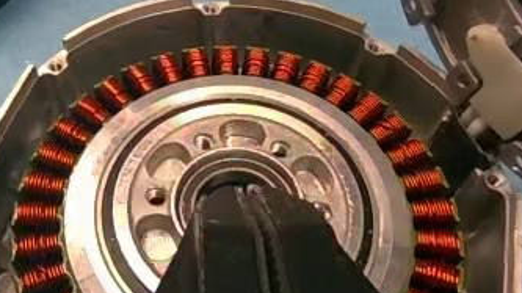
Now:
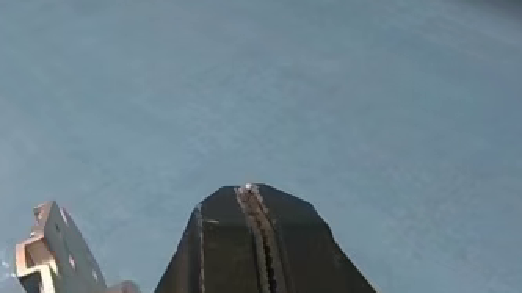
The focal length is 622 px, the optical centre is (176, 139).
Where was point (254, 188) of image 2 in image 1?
on the gripper
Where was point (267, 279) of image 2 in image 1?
on the gripper
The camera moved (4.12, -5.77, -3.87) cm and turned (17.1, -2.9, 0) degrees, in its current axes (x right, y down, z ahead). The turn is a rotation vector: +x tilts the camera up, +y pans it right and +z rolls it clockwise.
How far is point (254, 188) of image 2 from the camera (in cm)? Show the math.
In image 1: it moves with the camera, so can't triangulate
Estimated depth ≈ 9.1 cm
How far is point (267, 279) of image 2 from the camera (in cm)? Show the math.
In image 1: it moves with the camera, so can't triangulate
Estimated depth ≈ 7.1 cm
